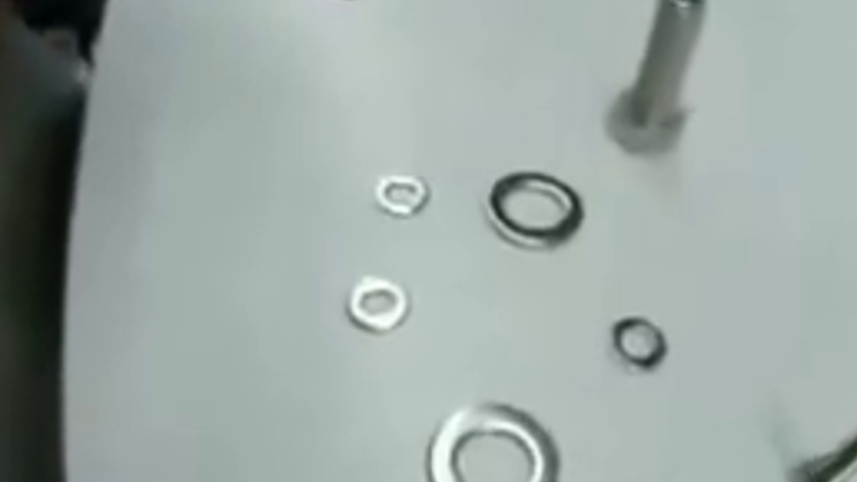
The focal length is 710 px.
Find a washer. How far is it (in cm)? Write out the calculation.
Location: (466, 423)
Edge pixels: (430, 467), (556, 467)
Apparent size = 556 - 430 = 126 px
Real size ≈ 3.5 cm
Distance from the camera = focal length * real size / apparent size = 710 * 3.5 / 126 = 19.7 cm
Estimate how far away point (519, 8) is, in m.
0.340
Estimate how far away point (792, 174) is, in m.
0.278
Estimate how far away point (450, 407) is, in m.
0.202
